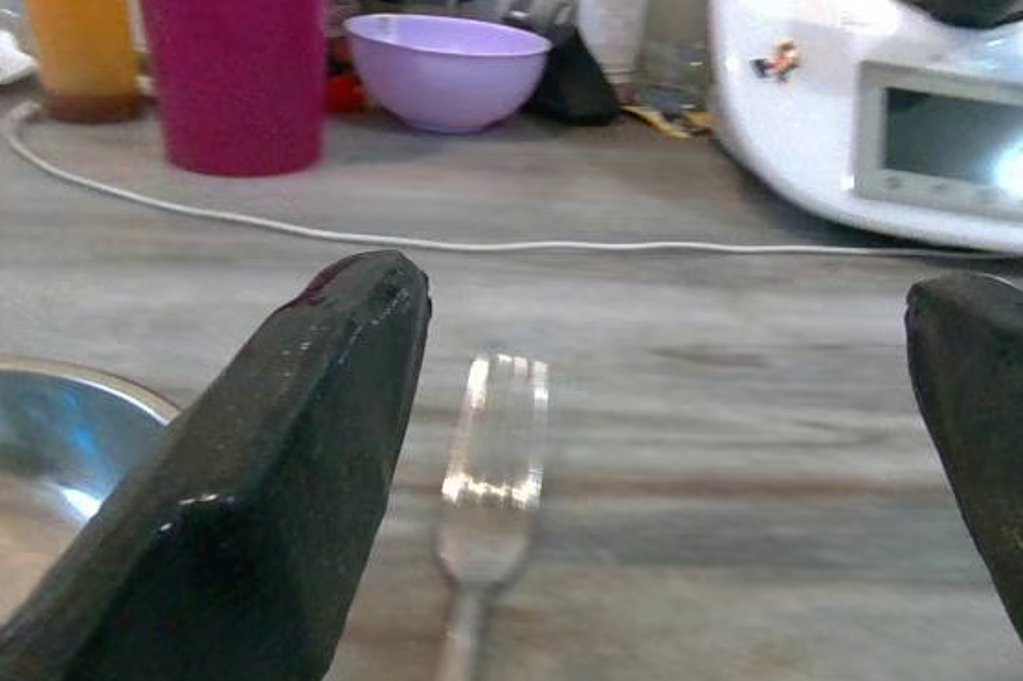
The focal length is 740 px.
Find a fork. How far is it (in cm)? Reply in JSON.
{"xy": [491, 487], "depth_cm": 18.9}
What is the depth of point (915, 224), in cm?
39.2
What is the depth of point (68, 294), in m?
0.24
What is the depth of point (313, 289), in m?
0.08
